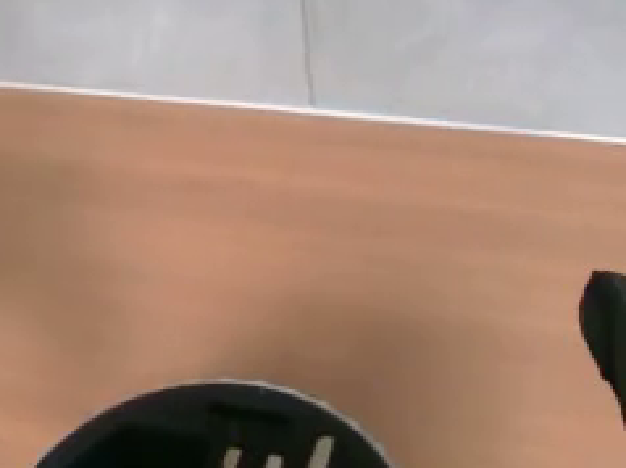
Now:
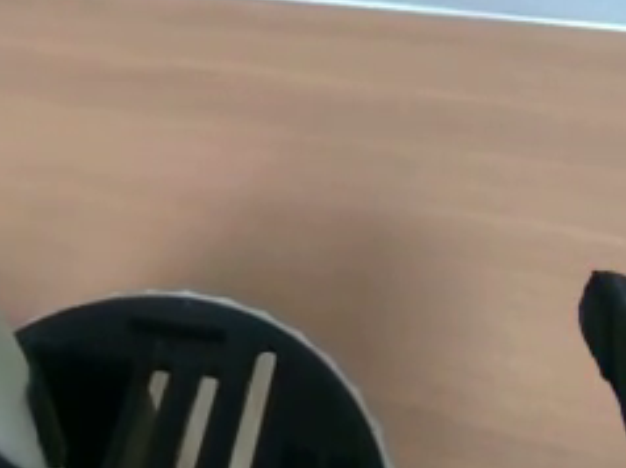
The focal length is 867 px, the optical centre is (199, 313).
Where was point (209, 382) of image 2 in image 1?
[275, 459]
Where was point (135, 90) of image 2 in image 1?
[182, 195]
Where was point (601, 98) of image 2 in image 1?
[611, 206]
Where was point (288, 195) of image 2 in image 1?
[323, 293]
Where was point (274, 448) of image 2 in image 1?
out of view
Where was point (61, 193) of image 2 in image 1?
[115, 289]
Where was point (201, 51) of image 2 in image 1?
[242, 160]
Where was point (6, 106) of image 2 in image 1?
[64, 209]
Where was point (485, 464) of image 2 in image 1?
out of view
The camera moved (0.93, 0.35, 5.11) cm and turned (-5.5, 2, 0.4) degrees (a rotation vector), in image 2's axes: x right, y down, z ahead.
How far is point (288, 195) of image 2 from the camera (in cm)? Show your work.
Same point in image 1: (323, 293)
Lens distortion: small
Corrected for the turn = (323, 293) rotated by (5.5, -2, -0.4) degrees = (293, 209)
Disparity in y = 209 - 195 = 14 px
Pixels from centre = 209 - 313 = -104 px
Depth = (focal length * move down - pixels from centre * move ahead) / disparity = (867 * 0.35 - (-104) * 5.11) / 14 = (303.45 - (-531.44)) / 14 = 834.89 / 14 = 59.6 cm
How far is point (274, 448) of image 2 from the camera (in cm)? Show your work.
Same point in image 1: out of view, so can't triangulate
Depth ~ 24.1 cm
